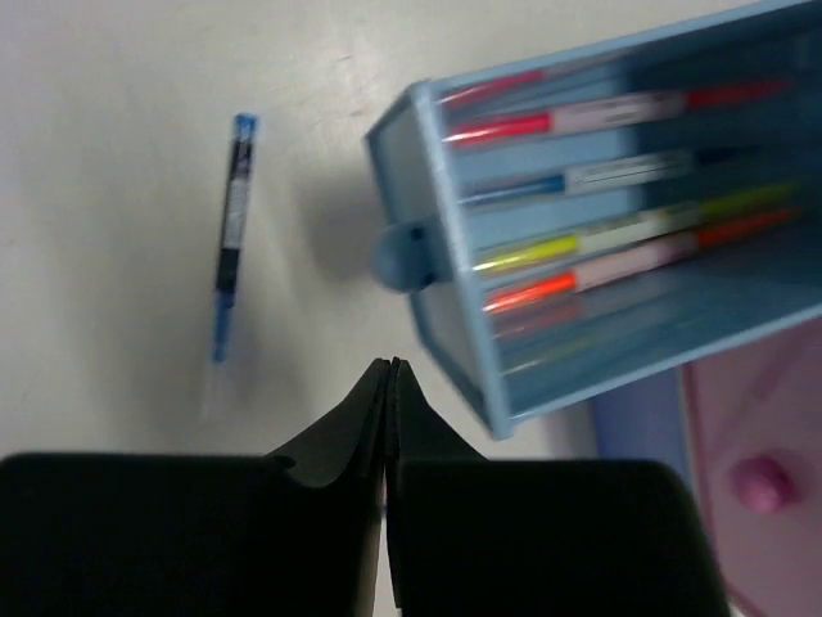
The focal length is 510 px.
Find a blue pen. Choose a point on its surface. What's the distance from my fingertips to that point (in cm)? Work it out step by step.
Where the fingertips would meet: at (390, 372), depth ≈ 14.9 cm
Blue pen: at (235, 211), depth ≈ 22.3 cm
Ahead = object depth - fingertip depth = 22.3 - 14.9 = 7.4 cm
Right of the fingertips ≈ -7.2 cm
Down from the fingertips ≈ -6.3 cm
Total distance = √(ahead² + right² + down²) = √(7.4² + (-7.2)² + (-6.3)²) = 12.1 cm
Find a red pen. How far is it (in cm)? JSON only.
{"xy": [597, 115], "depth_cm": 15.9}
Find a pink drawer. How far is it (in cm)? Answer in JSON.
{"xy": [754, 395], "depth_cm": 17.2}
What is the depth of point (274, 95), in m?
0.22
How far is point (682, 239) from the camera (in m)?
0.18
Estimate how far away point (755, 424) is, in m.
0.18
